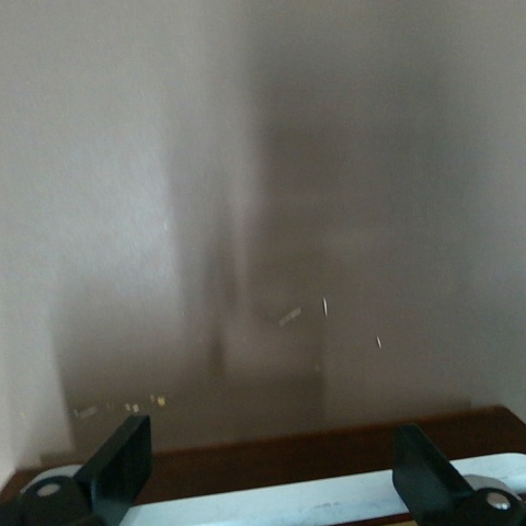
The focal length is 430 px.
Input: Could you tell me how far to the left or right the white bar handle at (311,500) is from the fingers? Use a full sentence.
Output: The left/right gap between the gripper fingers and the white bar handle at (311,500) measures 1.3cm right.
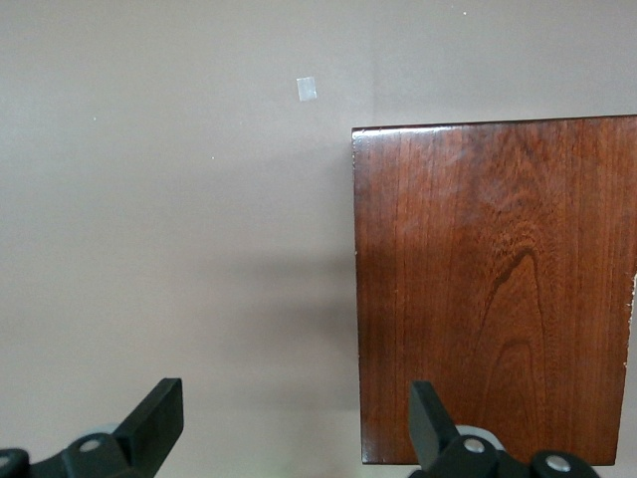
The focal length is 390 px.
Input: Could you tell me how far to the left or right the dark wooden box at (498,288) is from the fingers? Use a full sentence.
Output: The left/right gap between the gripper fingers and the dark wooden box at (498,288) measures 17.4cm right.
